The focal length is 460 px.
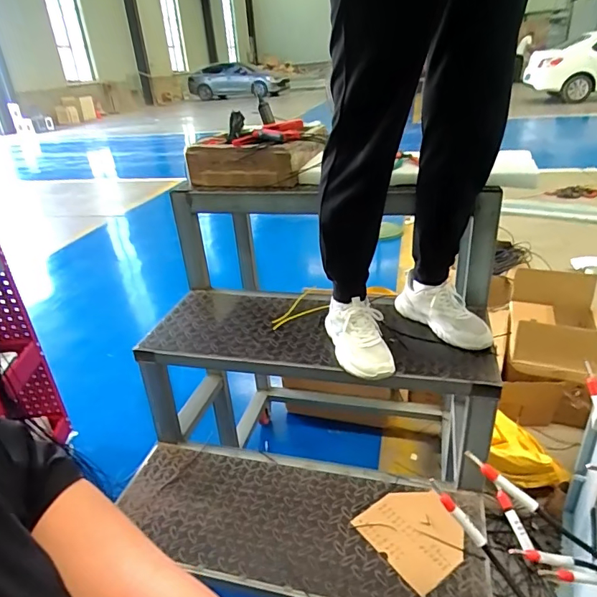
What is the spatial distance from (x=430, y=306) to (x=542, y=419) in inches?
43.45

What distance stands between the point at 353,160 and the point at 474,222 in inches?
14.47

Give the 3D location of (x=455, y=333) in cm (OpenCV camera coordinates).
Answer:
(32.7, 7.3, 96.2)

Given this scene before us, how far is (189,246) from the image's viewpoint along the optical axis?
1.26 metres

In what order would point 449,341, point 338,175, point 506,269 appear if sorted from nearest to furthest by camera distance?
1. point 338,175
2. point 449,341
3. point 506,269

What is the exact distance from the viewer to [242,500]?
3.296 feet

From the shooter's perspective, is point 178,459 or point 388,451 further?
point 388,451

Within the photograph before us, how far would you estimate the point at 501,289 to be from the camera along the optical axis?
7.313ft

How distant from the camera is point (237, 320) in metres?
1.11

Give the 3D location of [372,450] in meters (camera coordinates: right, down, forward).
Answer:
(0.283, 0.578, 1.756)

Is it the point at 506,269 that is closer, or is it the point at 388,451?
the point at 388,451

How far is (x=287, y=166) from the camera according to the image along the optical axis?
102.2 cm

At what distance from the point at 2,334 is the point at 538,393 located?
185.4cm

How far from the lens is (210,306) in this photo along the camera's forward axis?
118.3 centimetres

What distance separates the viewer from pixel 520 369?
5.615 feet

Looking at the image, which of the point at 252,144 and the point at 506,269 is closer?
the point at 252,144

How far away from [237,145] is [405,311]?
55.0cm

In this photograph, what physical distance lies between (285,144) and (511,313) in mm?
1529

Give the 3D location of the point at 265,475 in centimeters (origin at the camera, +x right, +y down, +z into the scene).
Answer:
(-7.7, 40.8, 106.3)

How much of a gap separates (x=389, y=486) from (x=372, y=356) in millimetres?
338

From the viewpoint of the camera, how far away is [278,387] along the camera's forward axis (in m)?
1.82

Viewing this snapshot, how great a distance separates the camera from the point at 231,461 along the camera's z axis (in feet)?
3.62

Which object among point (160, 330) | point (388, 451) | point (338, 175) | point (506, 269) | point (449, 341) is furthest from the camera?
point (506, 269)
